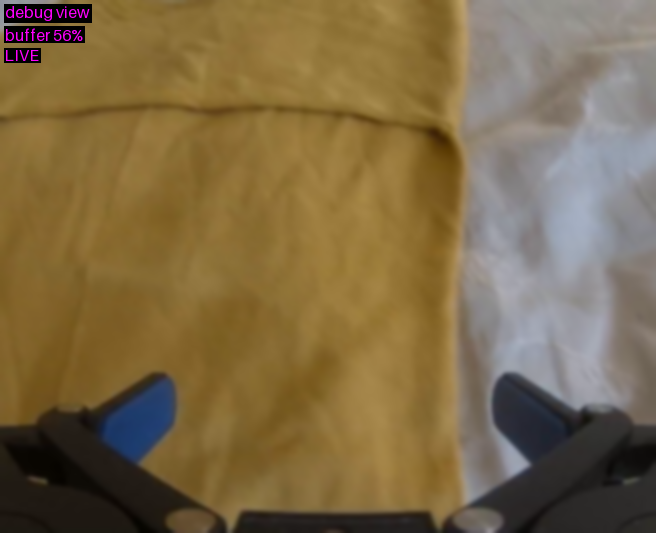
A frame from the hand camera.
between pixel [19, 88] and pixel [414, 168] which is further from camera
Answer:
That would be pixel [19, 88].
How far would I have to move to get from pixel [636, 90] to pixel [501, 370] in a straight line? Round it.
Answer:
Best guess: 8 inches.
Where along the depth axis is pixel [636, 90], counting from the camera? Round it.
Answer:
Pixel [636, 90] sits about 10 inches away.
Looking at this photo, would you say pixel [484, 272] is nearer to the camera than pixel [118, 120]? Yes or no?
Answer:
Yes.
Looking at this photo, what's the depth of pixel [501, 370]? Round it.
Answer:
Pixel [501, 370] sits about 8 inches away.
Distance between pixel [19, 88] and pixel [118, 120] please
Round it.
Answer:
My estimate is 5 inches.
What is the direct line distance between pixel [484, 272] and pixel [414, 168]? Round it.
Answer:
Close to 3 inches.
